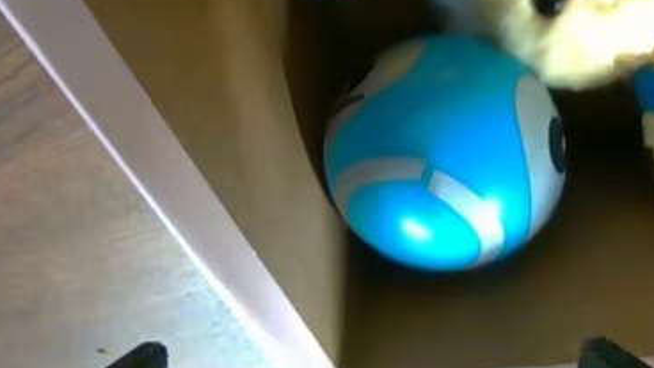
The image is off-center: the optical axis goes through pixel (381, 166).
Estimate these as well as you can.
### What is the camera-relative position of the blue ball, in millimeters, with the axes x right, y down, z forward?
[13, -3, 121]

